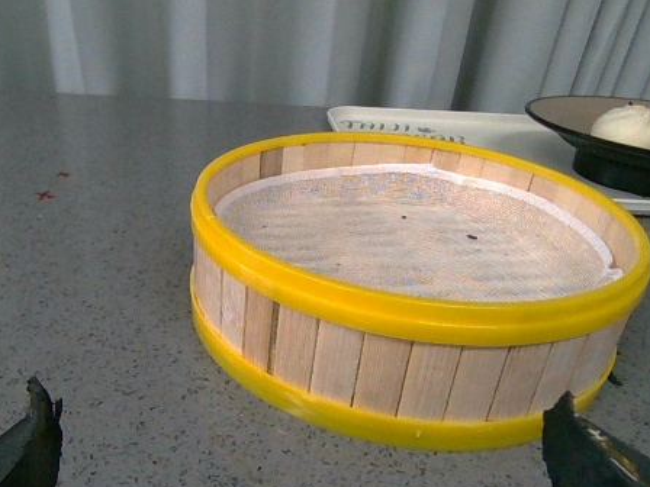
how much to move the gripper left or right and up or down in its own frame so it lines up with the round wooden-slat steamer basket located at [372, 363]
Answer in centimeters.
right by 3.9 cm, down by 5.7 cm
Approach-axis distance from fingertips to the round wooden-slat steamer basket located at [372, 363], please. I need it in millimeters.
99 mm
